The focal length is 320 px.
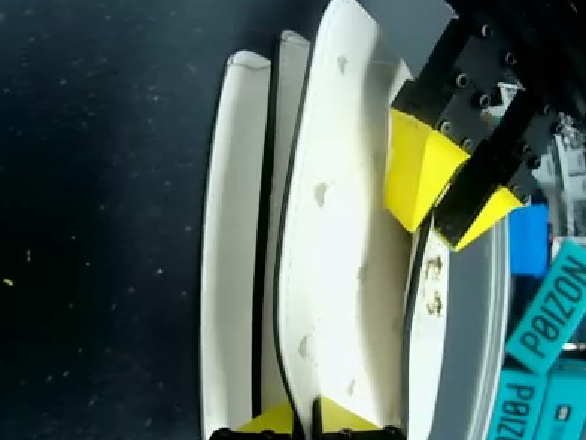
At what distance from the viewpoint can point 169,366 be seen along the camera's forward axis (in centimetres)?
9.8

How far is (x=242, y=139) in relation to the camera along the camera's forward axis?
0.422 ft

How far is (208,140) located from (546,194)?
9.054ft

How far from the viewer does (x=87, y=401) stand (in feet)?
0.241

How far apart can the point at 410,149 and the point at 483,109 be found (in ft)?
0.109

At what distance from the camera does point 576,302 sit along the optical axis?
0.535 m

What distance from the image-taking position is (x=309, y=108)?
3.74 inches

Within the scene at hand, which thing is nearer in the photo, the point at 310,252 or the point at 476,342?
the point at 310,252

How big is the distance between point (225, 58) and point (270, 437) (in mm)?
145

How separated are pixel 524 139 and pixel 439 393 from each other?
0.930ft

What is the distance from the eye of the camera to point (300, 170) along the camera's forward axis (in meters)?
0.094

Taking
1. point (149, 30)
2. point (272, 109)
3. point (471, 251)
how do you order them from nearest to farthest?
point (149, 30)
point (272, 109)
point (471, 251)

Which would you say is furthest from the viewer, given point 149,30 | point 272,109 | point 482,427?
point 482,427

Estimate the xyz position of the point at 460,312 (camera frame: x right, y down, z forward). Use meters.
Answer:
(0.196, 0.102, 0.322)

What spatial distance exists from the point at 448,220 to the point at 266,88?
102 mm

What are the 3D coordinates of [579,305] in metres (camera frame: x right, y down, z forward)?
(0.715, 0.169, 0.527)

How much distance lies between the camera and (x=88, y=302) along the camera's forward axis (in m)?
0.082

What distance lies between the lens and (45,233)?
0.074 meters

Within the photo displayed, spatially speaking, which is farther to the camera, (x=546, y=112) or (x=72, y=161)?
(x=546, y=112)

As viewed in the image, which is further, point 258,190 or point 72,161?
point 258,190

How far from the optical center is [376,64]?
12.6 cm

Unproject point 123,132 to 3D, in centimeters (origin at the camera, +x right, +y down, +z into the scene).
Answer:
(-5.8, -3.2, 9.5)

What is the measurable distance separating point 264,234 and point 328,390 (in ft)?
0.219
